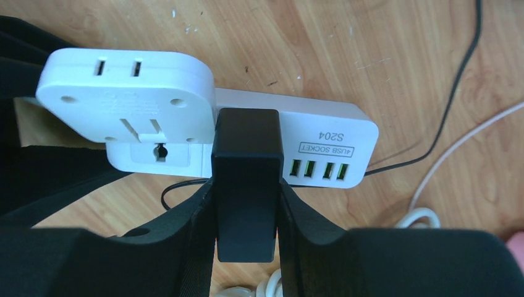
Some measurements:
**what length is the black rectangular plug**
I'd guess 3.2 inches.

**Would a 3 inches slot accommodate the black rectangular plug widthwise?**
Yes

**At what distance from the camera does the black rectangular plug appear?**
Depth: 4.3 inches.

